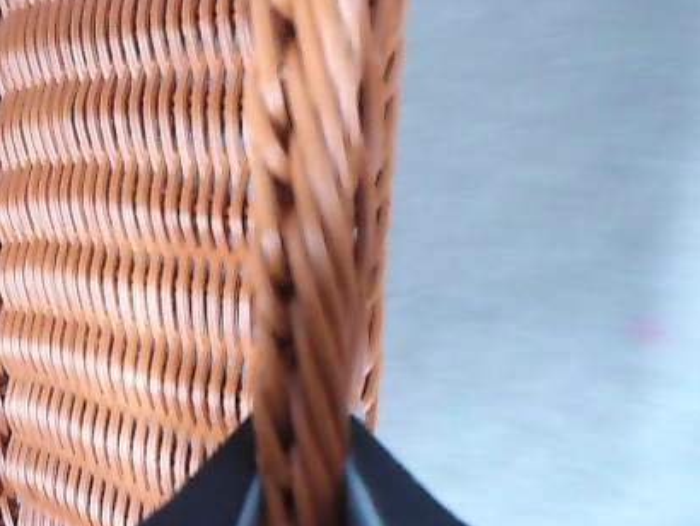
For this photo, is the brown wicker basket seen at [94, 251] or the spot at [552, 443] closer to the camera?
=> the brown wicker basket seen at [94, 251]
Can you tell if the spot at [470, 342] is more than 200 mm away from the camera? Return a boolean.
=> true
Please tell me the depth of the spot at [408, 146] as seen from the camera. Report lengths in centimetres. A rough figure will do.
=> 32 cm
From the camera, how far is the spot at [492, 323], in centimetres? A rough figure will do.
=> 32 cm
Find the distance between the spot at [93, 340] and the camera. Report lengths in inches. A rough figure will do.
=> 9 in
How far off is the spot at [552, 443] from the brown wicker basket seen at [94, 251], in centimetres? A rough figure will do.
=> 20 cm
